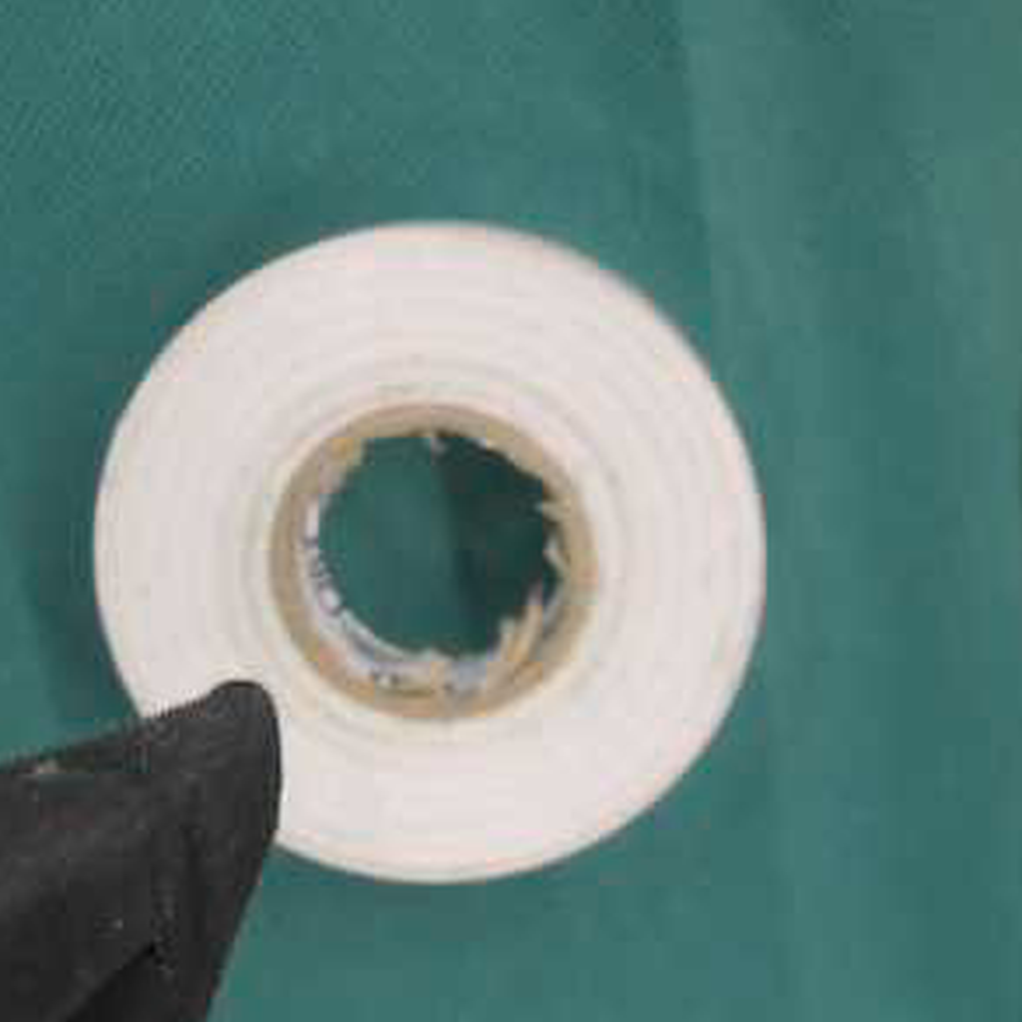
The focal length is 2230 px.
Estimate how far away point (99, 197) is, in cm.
26.2
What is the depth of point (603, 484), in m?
0.252
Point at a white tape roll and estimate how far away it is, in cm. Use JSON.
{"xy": [495, 764], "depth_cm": 25.9}
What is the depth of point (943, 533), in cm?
27.2
